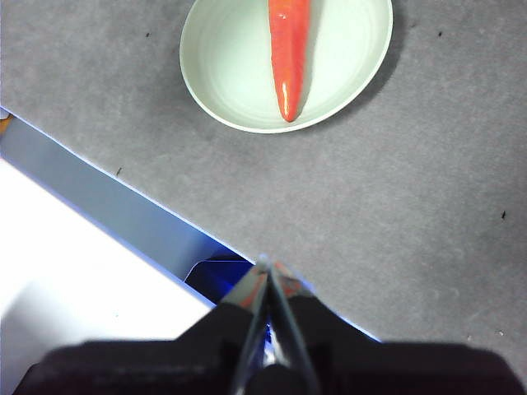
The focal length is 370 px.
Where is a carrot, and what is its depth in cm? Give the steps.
Location: (288, 14)
Endpoints: (272, 60), (304, 60)
Span in pixels = 304 − 272 = 32 px
Real span ≈ 3.0 cm
Distance from the camera = focal length × real span / span in pixels = 370 × 3.0 / 32 = 34.7 cm
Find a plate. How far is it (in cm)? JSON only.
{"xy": [226, 37], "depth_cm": 38.6}
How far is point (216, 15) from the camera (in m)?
0.39
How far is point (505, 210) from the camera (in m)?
0.28
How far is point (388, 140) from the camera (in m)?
0.32
